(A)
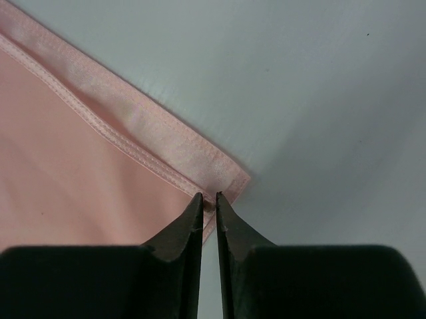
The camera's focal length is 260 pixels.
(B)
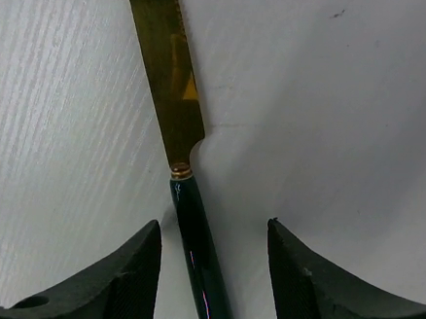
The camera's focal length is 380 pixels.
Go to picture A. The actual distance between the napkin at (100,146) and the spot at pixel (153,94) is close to 5 centimetres.
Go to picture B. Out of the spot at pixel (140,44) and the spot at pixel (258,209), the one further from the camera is the spot at pixel (258,209).
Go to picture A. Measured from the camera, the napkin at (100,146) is 16 centimetres away.
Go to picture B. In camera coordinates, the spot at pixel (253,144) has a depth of 14 centimetres.
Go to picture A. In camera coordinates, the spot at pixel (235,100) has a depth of 14 centimetres.
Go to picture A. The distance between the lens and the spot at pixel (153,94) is 15 centimetres.
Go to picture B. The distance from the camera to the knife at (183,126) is 14 centimetres.
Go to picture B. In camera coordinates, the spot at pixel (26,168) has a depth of 15 centimetres.
